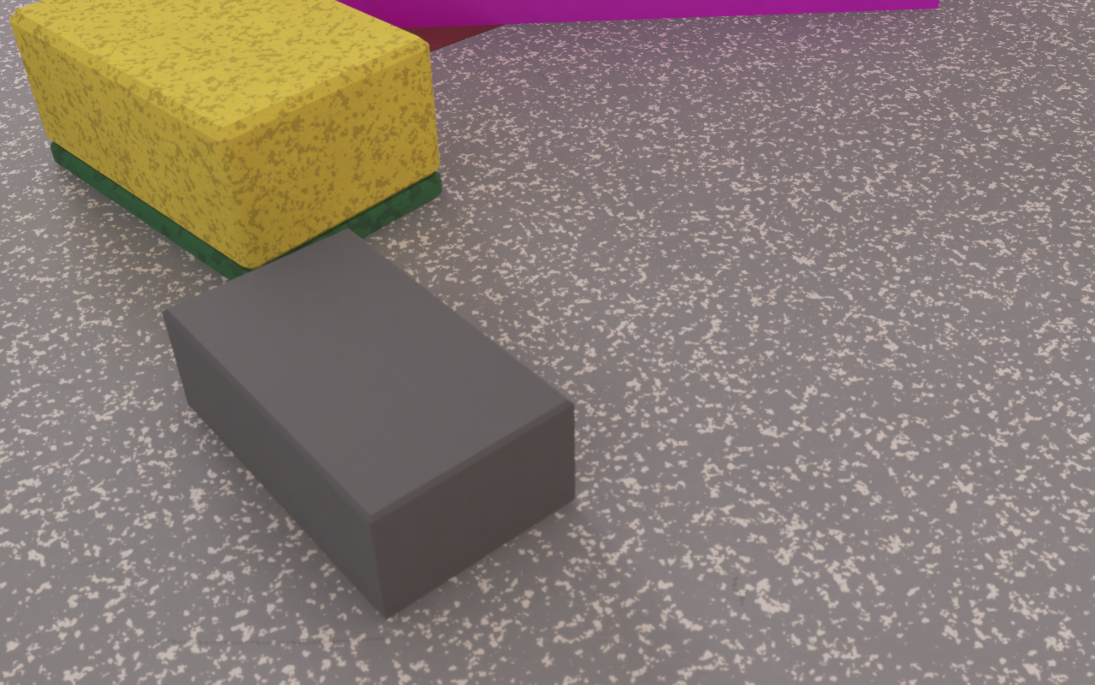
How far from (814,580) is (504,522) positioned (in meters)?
0.052

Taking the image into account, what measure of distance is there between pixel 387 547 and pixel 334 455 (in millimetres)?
17

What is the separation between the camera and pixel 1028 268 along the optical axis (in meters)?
0.263

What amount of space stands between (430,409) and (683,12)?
0.206 meters

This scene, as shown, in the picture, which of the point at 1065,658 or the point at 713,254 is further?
the point at 713,254

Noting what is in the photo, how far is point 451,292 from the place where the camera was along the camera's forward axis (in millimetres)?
261

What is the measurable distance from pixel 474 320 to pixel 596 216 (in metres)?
0.047

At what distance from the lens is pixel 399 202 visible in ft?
0.917

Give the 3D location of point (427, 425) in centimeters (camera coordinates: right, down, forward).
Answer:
(-1.9, 1.3, 19.4)

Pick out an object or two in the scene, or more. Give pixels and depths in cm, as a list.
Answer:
- sponge [236,117]: 23.9 cm

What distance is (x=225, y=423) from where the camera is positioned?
21.8 cm

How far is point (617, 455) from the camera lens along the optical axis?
0.727ft

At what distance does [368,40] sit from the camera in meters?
0.264

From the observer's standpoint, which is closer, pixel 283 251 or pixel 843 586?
pixel 843 586

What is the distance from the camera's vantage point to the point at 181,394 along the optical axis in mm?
237

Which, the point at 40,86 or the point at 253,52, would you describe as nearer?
the point at 253,52

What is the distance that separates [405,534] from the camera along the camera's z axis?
0.186 m

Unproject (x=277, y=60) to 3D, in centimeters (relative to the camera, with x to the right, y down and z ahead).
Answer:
(-5.7, -6.0, 25.8)
